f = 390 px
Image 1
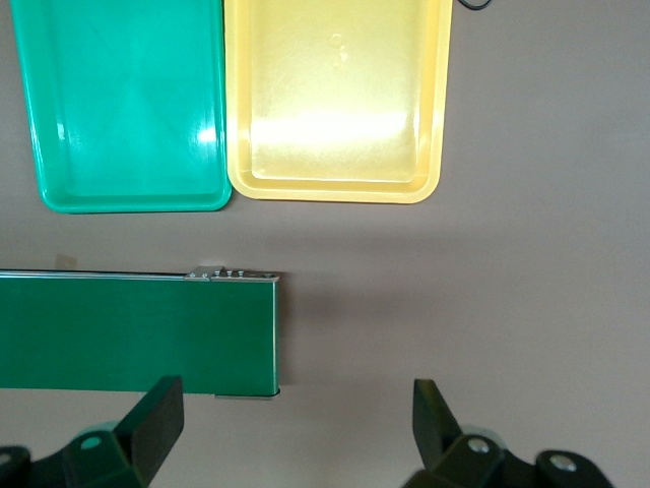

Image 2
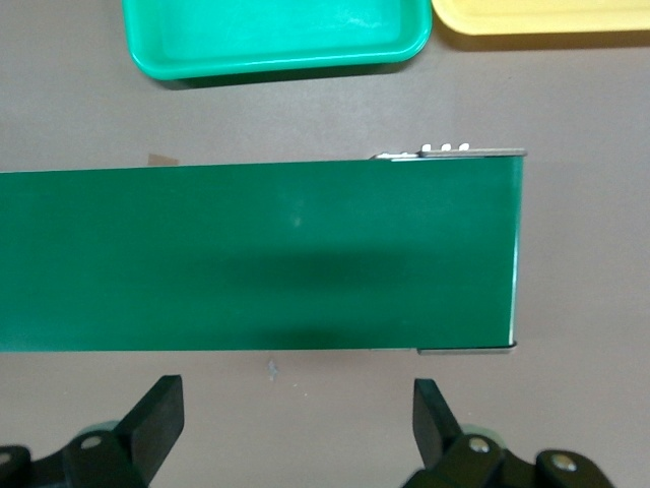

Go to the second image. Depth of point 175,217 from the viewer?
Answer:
approximately 0.302 m
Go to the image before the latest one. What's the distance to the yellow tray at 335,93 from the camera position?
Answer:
approximately 0.498 m
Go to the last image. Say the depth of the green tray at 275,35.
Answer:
approximately 0.343 m
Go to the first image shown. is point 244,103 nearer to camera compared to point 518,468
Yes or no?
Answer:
no
